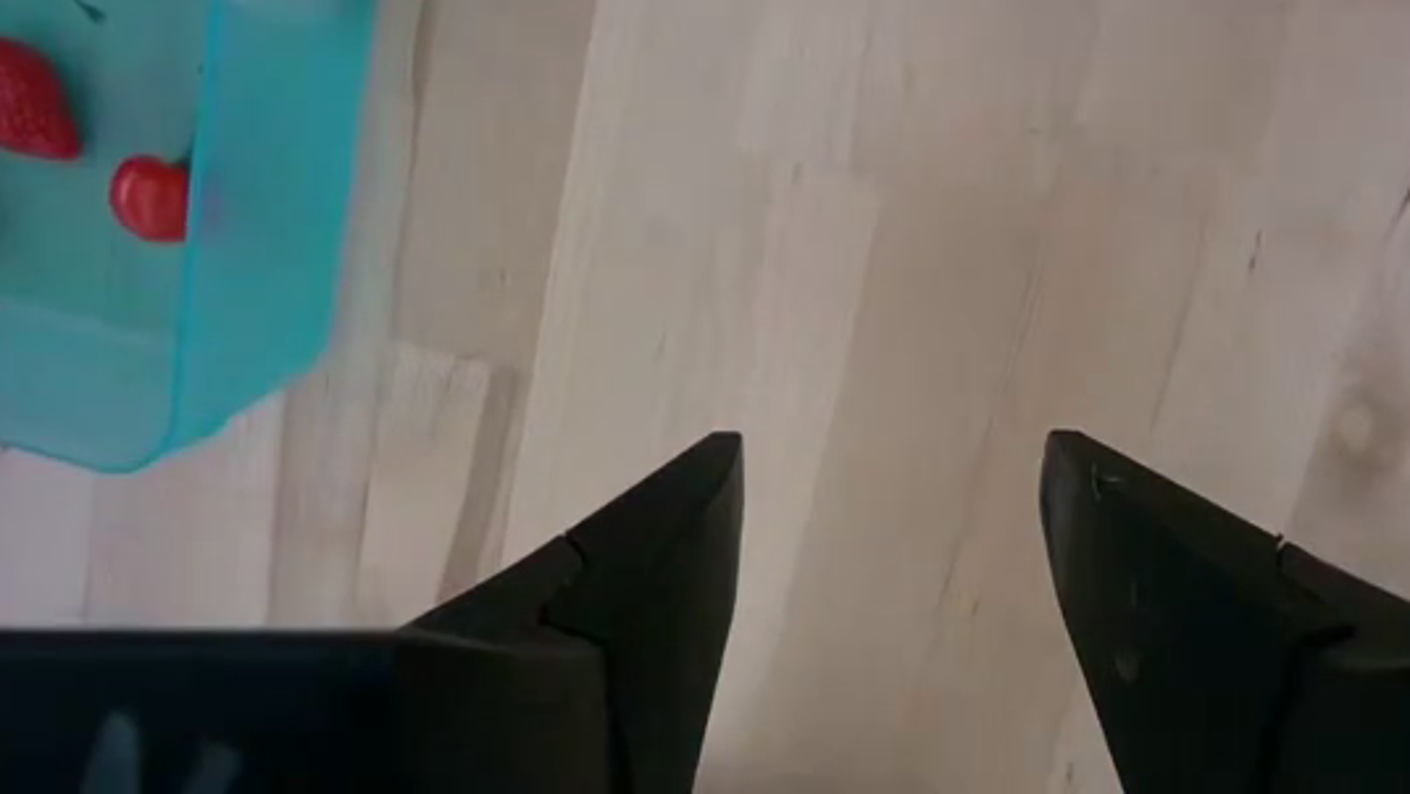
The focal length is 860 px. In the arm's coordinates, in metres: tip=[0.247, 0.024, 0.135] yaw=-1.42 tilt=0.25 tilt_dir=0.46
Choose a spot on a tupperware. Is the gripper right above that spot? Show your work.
Tupperware: at (235, 161)
Spot straight below the gripper: (894, 339)
Offset right in the image: about -0.160 m
Offset up in the image: about 0.051 m
Image right, in the arm's axes = (cos(yaw), sin(yaw)) = (cos(-1.42), sin(-1.42)) = (0.150, -0.989)
Image up, in the arm's axes = (-sin(yaw), cos(yaw)) = (0.989, 0.150)
Move = offset right * image right + offset up * image up = -0.160 * (0.150, -0.989) + 0.051 * (0.989, 0.150) = (0.026, 0.166) m
Target = tip + move = (0.247, 0.024) + (0.026, 0.166) = (0.273, 0.190) m
Length of the move = sqrt(0.026^2 + 0.166^2) = 0.168 m
Lined up (within 0.02 m)? 0.168 >= 0.02, so no
